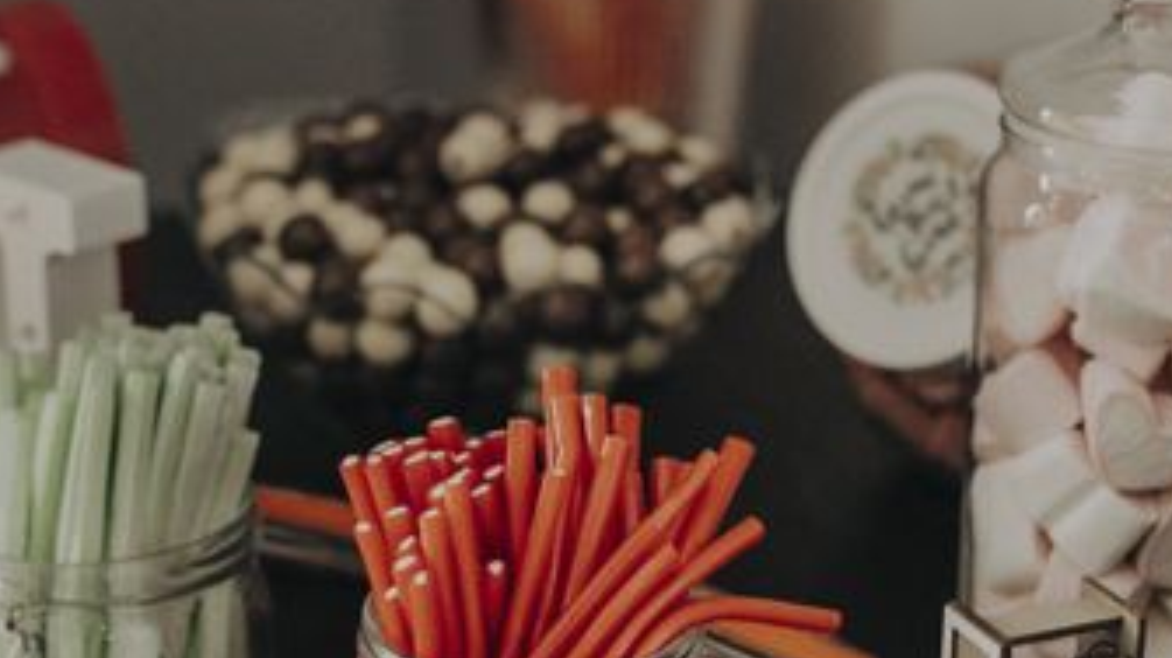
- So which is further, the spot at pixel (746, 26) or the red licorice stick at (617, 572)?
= spot at pixel (746, 26)
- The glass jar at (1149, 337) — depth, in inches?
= 42.3
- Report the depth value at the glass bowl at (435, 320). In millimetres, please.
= 1285
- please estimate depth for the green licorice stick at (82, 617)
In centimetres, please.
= 109.0
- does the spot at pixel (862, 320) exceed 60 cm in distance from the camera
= Yes
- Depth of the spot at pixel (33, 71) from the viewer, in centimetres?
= 143.2
